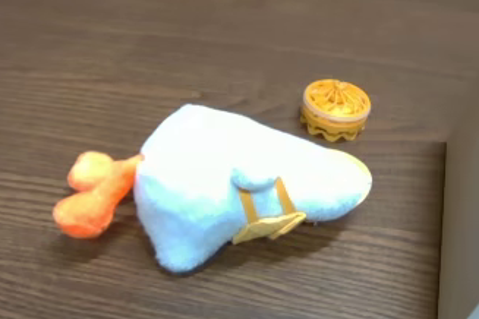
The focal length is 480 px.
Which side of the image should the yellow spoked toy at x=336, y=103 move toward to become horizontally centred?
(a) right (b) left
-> b
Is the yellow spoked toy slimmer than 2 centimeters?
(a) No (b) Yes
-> a
